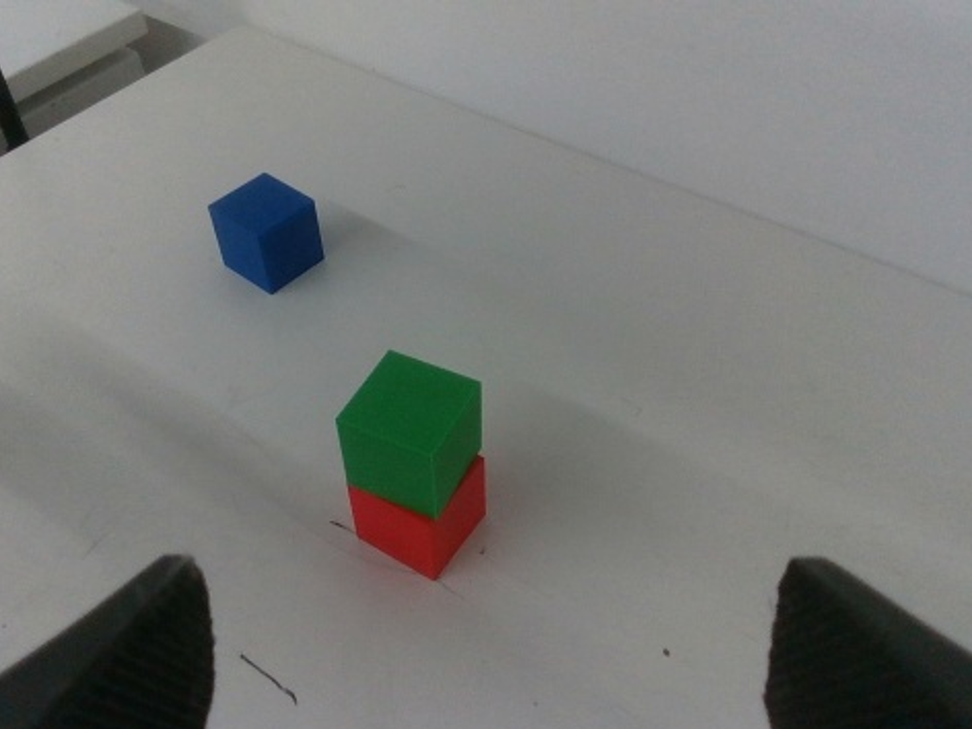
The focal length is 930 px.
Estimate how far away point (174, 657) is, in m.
0.10
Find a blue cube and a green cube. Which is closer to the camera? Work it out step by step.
Blue cube: at (264, 215), depth ≈ 59.5 cm
Green cube: at (410, 419), depth ≈ 41.8 cm
Compare the depths: 41.8 < 59.5
Closer: green cube
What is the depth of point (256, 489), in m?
0.52
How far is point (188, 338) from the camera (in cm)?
59.8
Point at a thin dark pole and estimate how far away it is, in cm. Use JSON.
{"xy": [7, 110], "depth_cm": 78.1}
